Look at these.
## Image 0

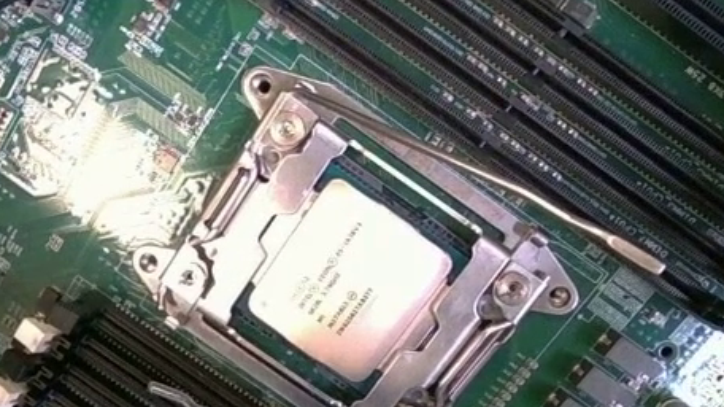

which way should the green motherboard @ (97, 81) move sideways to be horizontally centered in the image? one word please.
right
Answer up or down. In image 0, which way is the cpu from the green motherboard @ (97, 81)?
down
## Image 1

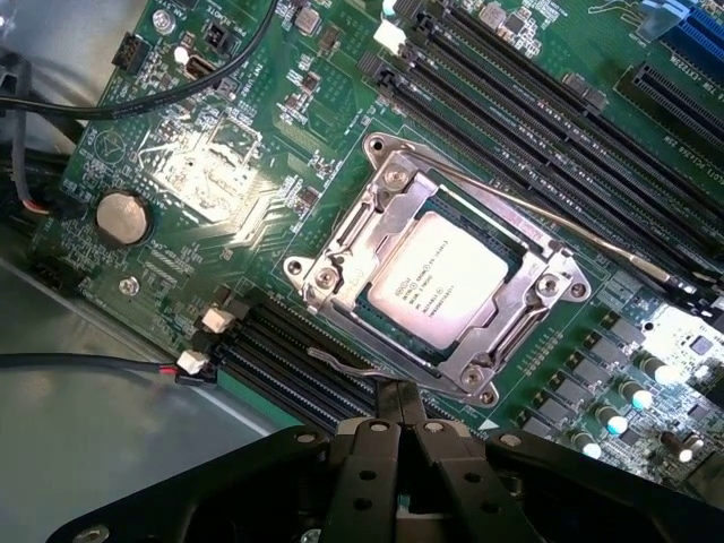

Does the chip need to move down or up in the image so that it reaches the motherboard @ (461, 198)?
up
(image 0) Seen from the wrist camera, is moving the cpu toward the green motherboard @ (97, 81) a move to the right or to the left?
left
